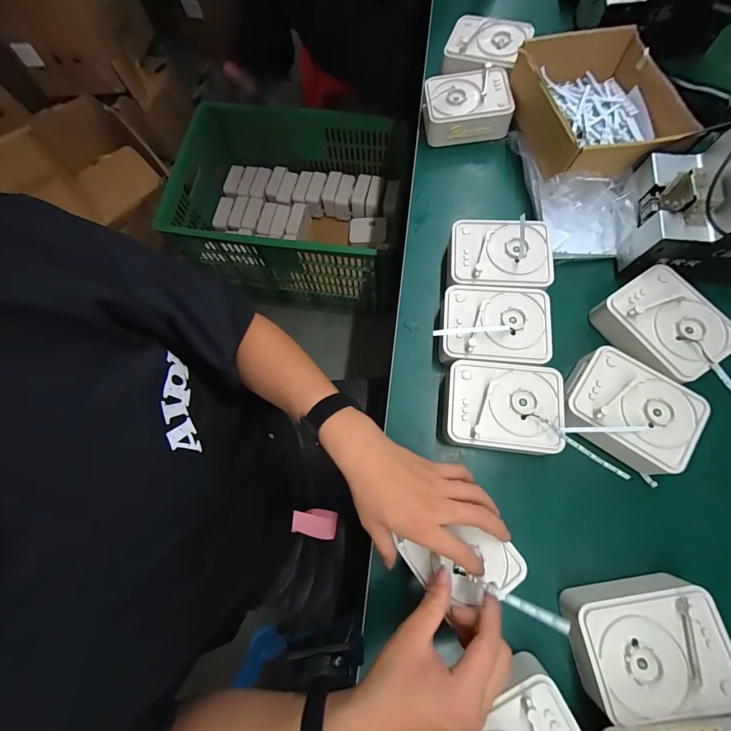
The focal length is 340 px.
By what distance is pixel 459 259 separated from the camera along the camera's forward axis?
44.0 centimetres

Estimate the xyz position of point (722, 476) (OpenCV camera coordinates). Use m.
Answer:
(0.533, 0.166, 0.505)

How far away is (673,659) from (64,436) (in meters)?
0.51

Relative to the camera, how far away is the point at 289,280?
1.12m

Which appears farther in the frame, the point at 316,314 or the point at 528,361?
the point at 316,314

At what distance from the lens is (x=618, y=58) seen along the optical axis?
50.5cm

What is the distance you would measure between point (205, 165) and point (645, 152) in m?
1.19

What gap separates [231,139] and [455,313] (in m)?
1.14

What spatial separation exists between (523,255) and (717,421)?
413 mm

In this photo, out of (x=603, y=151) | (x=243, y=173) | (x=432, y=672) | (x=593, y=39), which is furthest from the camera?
(x=243, y=173)

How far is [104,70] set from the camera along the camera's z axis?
1.20m

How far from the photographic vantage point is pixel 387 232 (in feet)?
3.71

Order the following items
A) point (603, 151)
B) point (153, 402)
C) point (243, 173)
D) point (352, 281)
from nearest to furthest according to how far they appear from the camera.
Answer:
point (153, 402), point (603, 151), point (352, 281), point (243, 173)

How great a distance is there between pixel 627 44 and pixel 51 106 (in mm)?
1781

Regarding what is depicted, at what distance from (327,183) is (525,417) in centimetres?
109.9

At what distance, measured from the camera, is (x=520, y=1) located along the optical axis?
2.163ft

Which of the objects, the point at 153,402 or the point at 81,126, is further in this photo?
the point at 81,126

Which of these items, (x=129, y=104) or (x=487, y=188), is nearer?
(x=487, y=188)

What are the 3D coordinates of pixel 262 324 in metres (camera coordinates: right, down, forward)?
(-0.123, -0.048, 0.403)

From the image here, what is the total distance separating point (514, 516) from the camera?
0.40 meters

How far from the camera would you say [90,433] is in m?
0.20

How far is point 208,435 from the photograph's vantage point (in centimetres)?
27.2

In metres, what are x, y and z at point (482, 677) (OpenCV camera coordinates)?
(0.088, 0.236, 0.256)
